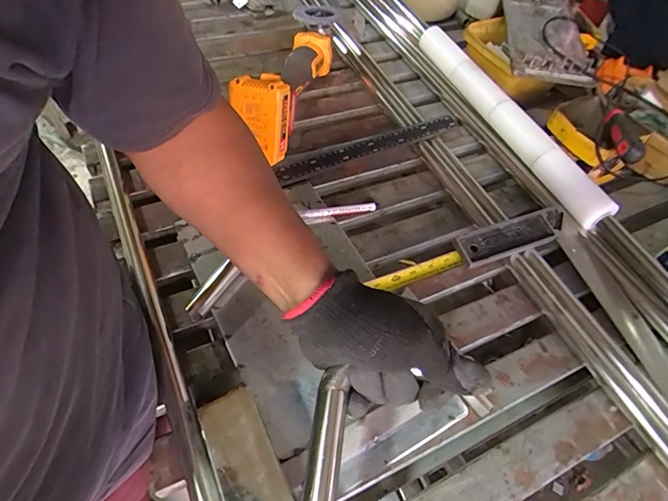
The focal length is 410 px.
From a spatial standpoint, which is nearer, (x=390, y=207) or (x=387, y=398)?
(x=387, y=398)

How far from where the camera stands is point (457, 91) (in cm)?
73.8

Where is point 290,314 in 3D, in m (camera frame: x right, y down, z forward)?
(-0.034, 0.050, 0.326)

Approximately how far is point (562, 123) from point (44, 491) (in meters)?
0.72

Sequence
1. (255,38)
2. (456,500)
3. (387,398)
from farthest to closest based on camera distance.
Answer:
(255,38)
(456,500)
(387,398)

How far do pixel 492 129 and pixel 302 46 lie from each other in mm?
363

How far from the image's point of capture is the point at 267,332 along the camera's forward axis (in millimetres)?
481

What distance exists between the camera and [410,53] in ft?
2.77

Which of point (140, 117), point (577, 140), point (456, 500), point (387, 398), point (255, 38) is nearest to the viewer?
point (140, 117)

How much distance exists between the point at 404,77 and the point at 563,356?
606 millimetres

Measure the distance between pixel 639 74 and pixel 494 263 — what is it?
1.559 feet

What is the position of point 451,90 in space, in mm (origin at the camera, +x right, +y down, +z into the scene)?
(214, -291, 753)

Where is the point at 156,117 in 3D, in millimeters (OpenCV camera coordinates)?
(-128, -96, 298)

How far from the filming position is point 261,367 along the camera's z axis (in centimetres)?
45.4

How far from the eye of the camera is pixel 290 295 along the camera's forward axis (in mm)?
327

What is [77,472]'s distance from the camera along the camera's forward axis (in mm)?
288

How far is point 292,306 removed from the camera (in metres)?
0.33

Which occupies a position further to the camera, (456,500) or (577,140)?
(577,140)

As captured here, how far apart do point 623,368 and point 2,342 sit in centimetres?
57.1

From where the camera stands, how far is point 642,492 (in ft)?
1.35

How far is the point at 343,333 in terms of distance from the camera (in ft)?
0.98

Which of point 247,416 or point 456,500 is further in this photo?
point 456,500

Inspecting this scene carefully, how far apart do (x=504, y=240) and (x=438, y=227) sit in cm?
9.3
